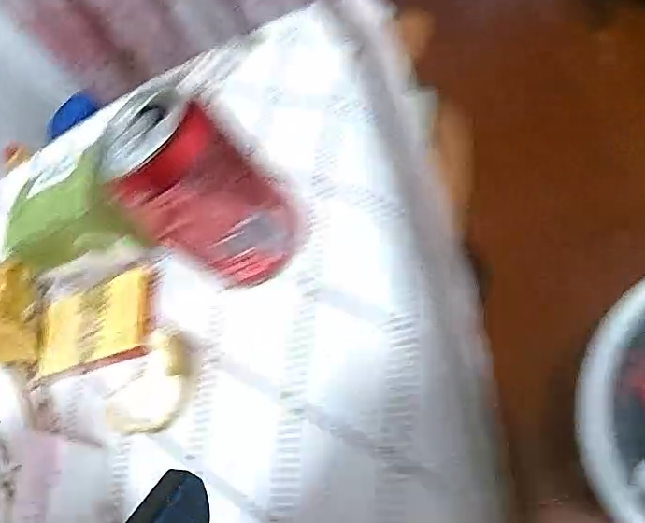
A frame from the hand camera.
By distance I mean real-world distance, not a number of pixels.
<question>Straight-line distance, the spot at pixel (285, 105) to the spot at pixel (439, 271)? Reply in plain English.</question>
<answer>In the real scene, the spot at pixel (285, 105) and the spot at pixel (439, 271) are separated by 15.7 cm, point to point.</answer>
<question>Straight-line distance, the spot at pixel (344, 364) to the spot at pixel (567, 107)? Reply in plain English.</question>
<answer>In the real scene, the spot at pixel (344, 364) and the spot at pixel (567, 107) are separated by 70.5 cm, point to point.</answer>
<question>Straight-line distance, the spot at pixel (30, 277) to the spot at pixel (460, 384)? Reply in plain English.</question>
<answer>In the real scene, the spot at pixel (30, 277) and the spot at pixel (460, 384) are separated by 31.8 cm, point to point.</answer>
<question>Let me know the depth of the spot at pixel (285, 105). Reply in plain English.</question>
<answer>From the viewpoint of this photo, the spot at pixel (285, 105) is 38.9 cm away.</answer>
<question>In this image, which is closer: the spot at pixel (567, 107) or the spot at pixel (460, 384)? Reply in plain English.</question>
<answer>Comparing how far the spot at pixel (567, 107) and the spot at pixel (460, 384) are from the camera, the nearer is the spot at pixel (460, 384).</answer>
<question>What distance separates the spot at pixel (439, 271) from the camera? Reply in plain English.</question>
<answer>Along the camera's viewing axis, the spot at pixel (439, 271) is 34.8 cm out.</answer>
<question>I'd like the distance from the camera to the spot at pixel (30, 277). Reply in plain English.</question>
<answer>Along the camera's viewing axis, the spot at pixel (30, 277) is 39.6 cm out.</answer>
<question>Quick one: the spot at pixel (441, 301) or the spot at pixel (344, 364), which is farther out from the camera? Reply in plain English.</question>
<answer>Of the spot at pixel (344, 364) and the spot at pixel (441, 301), the one sitting further away is the spot at pixel (441, 301).</answer>
